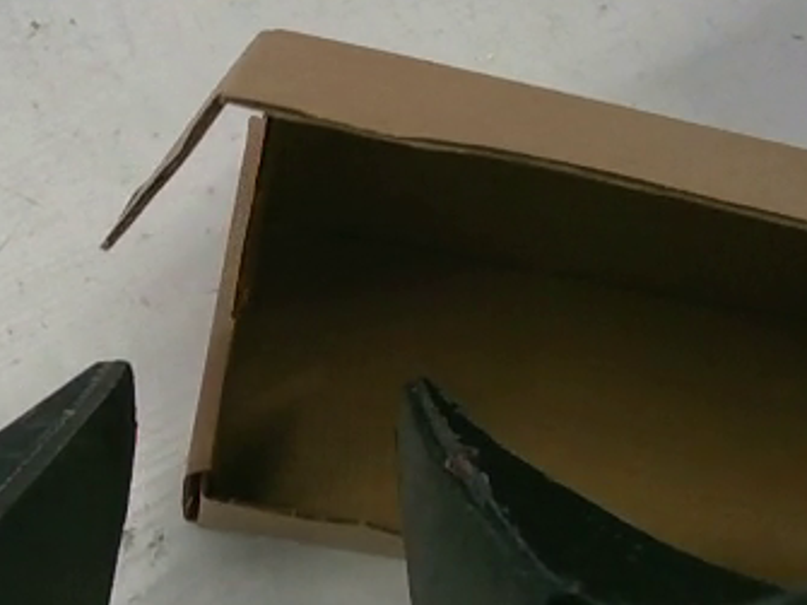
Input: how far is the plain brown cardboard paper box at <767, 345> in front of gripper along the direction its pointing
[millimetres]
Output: 81 millimetres.
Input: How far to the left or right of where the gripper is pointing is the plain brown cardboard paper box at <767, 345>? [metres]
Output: Right: 0.142 metres.
